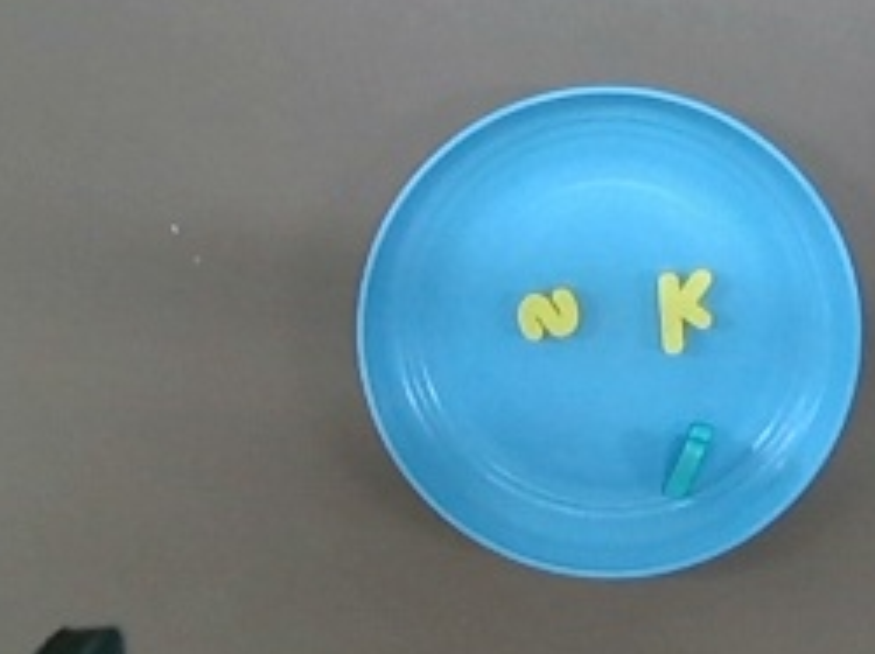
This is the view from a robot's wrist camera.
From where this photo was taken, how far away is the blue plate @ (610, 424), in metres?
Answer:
about 0.558 m
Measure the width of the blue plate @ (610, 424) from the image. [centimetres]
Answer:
about 19.8 cm
